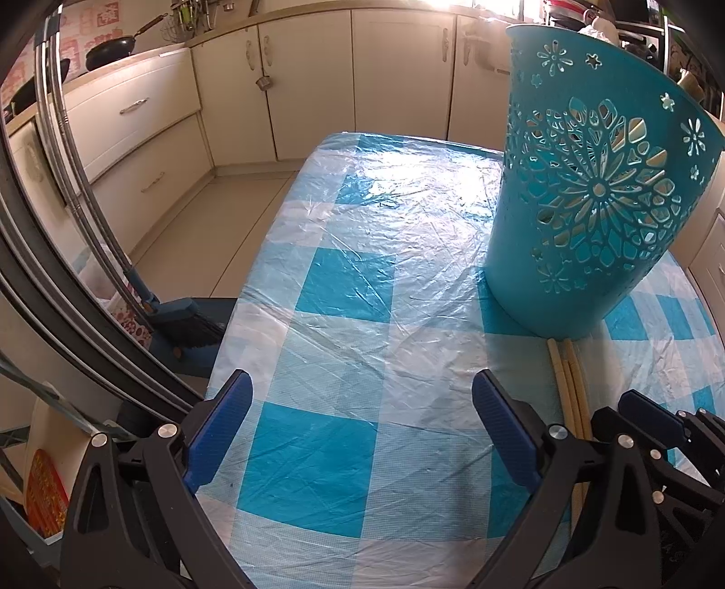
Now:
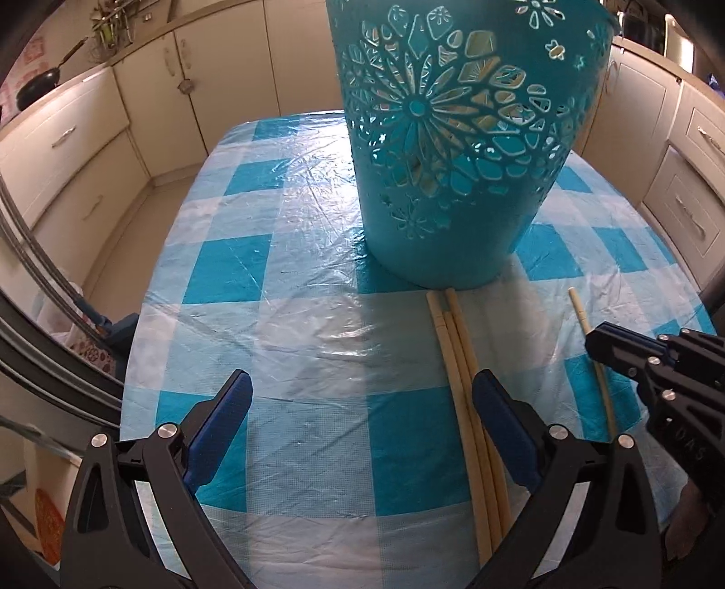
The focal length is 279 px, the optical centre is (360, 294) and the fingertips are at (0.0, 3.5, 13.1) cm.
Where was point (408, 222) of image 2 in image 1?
[550, 277]
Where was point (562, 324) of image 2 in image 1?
[631, 381]
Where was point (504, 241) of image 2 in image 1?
[610, 305]
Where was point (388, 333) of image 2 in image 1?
[512, 373]
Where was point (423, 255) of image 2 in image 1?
[551, 307]
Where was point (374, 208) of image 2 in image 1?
[514, 256]
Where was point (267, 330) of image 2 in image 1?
[399, 356]
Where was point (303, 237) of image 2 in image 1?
[428, 266]
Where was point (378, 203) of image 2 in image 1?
[525, 254]
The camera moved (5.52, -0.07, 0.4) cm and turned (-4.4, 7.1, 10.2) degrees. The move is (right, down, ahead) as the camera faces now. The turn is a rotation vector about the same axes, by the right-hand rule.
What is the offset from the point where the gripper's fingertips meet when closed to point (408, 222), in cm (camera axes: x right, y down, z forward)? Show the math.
Same point in image 1: (550, 277)
Lens distortion: too large to triangulate
Depth: about 12.1 cm
Right of the camera = (x - centre x) * depth / focal length = (408 - 360) * 12.1 / 279 = 2.1 cm
Down from the camera = (y - centre y) * depth / focal length = (222 - 294) * 12.1 / 279 = -3.1 cm
Offset = (right, down, depth) - fingertips = (2.1, -3.1, 12.1) - (0.0, 3.5, 13.1) = (2.1, -6.6, -1.0) cm
Between the fingers? no
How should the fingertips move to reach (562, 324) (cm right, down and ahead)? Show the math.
Same point in image 1: (631, 381)
Lens distortion: too large to triangulate
Depth: about 13.5 cm
Right of the camera: about 12.2 cm
Down from the camera: about 1.8 cm
Offset = (right, down, depth) - fingertips = (12.2, 1.8, 13.5) - (0.0, 3.5, 13.1) = (12.2, -1.7, 0.4) cm
Between the fingers? no
